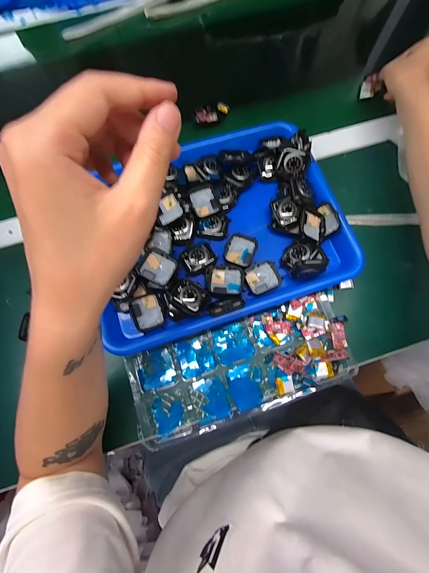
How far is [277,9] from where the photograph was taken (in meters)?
0.69

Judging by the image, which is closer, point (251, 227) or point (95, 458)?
point (95, 458)

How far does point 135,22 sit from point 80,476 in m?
0.80

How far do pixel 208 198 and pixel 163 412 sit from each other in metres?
0.28

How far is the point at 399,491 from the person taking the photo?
0.21 m

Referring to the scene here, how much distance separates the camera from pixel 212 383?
32.0 centimetres

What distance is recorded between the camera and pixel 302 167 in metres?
0.35

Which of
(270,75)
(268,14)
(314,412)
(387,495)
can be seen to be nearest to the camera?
(387,495)

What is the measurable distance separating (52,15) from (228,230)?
0.56 m

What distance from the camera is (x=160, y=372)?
32.5 cm

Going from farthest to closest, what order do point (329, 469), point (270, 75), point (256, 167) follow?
point (270, 75), point (256, 167), point (329, 469)

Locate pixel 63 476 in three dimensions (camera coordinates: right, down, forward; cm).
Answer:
(-12.3, 15.4, 21.5)

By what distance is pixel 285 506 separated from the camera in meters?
0.23

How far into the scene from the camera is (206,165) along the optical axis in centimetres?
35.8

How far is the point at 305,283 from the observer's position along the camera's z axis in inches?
13.01

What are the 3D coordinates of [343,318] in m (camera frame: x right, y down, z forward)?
(0.157, 0.039, 0.322)

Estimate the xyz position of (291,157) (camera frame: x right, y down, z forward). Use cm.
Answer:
(10.1, -17.0, 34.9)

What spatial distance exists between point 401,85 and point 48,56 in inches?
32.28

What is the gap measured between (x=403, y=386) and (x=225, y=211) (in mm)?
678

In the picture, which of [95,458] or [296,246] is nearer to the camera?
[95,458]

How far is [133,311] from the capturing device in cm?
31.7

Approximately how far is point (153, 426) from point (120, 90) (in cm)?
31.3

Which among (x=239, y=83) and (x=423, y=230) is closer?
(x=423, y=230)
